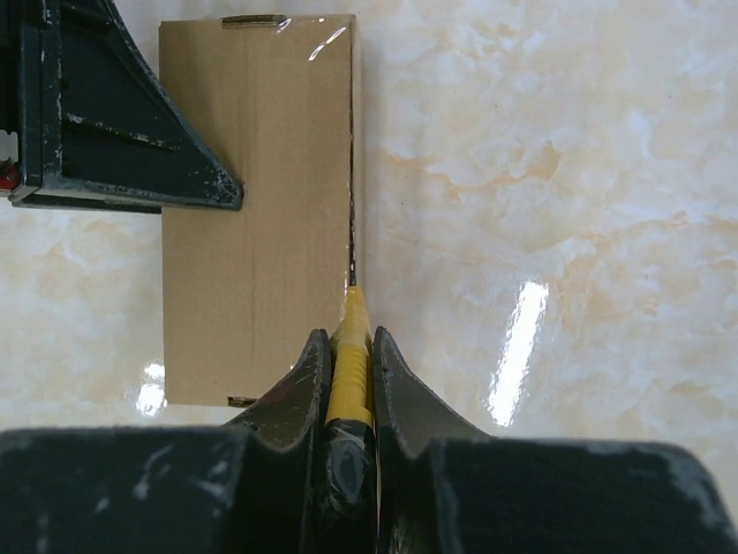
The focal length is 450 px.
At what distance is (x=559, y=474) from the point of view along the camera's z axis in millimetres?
32

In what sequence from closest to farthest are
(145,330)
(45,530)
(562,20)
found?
(45,530) < (562,20) < (145,330)

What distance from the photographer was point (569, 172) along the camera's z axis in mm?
246

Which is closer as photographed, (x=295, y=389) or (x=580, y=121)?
(x=295, y=389)

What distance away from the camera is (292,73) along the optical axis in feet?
0.669

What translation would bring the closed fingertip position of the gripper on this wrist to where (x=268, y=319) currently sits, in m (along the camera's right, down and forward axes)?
(-0.043, -0.002, 0.063)

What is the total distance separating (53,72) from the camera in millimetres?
143

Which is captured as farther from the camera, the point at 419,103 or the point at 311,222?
the point at 419,103

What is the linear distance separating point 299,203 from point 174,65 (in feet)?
0.293

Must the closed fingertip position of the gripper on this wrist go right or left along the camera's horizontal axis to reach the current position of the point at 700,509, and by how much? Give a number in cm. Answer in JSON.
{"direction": "right", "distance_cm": 2.6}

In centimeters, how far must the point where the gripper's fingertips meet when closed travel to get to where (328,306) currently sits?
6.2

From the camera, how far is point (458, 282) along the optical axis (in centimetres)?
25.5

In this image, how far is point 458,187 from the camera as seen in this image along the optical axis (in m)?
0.252

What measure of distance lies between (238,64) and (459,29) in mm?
123

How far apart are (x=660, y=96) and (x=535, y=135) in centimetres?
6.8

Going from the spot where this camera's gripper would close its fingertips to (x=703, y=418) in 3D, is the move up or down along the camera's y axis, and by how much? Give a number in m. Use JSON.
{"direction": "down", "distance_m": 0.056}

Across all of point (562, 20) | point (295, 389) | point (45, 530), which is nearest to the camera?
point (45, 530)

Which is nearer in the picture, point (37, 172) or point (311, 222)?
point (37, 172)

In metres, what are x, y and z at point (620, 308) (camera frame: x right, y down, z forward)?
(0.139, 0.015, 0.248)

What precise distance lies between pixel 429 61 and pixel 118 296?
228mm

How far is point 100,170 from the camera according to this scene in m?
0.163

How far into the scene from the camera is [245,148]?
209 millimetres

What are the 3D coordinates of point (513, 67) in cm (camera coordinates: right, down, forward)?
(7.9, -11.7, 24.5)

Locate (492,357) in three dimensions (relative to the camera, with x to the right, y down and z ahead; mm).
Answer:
(70, 43, 255)

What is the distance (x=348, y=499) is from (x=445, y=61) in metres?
0.237

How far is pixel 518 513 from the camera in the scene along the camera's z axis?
0.030 m

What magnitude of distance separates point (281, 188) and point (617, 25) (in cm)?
20.0
